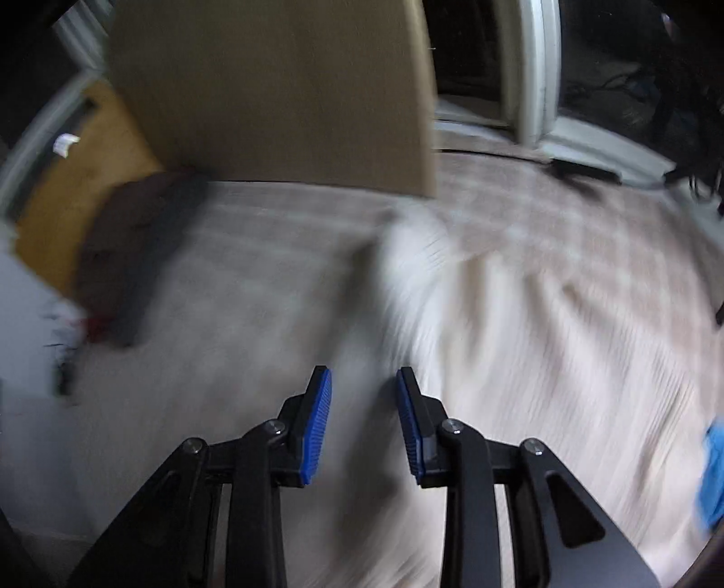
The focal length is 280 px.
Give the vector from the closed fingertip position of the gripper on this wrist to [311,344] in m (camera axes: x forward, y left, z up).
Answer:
(0.042, 0.034, 0.011)

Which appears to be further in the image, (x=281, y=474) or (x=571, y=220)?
(x=571, y=220)

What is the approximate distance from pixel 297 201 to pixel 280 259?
65 mm

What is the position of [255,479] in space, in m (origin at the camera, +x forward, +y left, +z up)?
(0.055, 0.027, -0.043)

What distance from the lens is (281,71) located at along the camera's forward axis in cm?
15.2

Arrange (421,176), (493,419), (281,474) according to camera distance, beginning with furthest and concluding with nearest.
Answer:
(421,176), (493,419), (281,474)

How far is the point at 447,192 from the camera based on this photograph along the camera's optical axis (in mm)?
204

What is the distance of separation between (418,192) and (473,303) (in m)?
0.10

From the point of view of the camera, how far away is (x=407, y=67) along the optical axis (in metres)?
0.12

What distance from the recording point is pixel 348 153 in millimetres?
201

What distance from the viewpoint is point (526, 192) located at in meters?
0.18

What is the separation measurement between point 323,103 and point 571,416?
0.841 ft

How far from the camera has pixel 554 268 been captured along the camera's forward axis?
0.15m

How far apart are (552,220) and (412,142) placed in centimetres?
11.8

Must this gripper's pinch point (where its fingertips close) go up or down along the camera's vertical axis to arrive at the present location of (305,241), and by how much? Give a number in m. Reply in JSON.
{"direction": "up", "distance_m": 0.086}

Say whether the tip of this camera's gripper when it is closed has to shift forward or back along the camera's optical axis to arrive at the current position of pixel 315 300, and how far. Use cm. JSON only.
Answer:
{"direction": "forward", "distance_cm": 5.7}

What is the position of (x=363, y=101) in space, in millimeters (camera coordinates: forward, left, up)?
(155, 0, 139)

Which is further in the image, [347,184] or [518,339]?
[347,184]

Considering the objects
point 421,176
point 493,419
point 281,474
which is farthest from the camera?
point 421,176

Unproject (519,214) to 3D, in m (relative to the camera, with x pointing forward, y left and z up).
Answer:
(0.177, -0.115, 0.066)

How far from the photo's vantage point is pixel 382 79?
0.444 feet

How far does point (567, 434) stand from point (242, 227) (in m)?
0.30

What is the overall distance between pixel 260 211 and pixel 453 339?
21.5 cm

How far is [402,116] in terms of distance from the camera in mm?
155

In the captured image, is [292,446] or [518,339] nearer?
[292,446]

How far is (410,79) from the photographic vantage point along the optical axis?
0.13 meters

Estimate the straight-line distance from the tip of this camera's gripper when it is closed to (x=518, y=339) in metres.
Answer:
0.08
